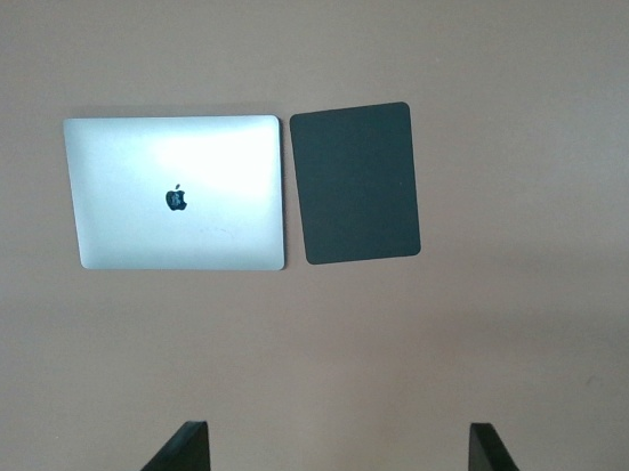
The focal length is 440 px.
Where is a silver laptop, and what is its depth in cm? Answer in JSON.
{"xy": [174, 193], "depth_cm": 61.8}
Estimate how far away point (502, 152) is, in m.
0.596
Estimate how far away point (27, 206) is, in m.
0.638
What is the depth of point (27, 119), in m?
0.614
